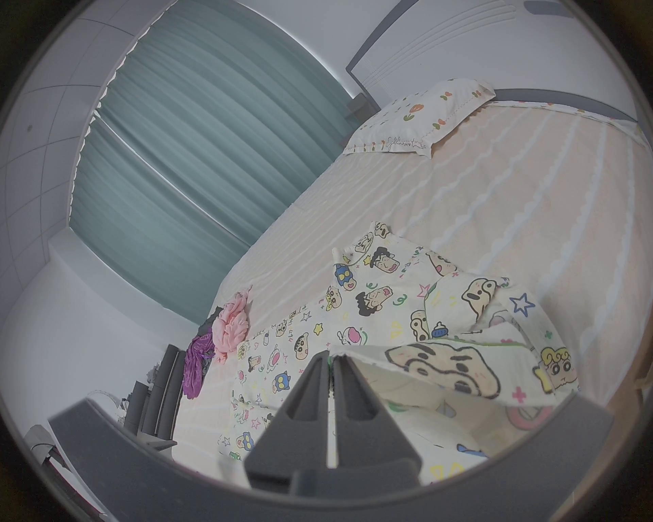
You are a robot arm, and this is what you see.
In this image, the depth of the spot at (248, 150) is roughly 1254 mm.
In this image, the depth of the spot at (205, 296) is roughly 1915 mm.
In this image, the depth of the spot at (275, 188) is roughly 1472 mm.
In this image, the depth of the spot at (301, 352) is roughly 304 mm.
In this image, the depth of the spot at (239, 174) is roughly 1342 mm.
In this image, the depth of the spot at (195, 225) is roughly 1470 mm.
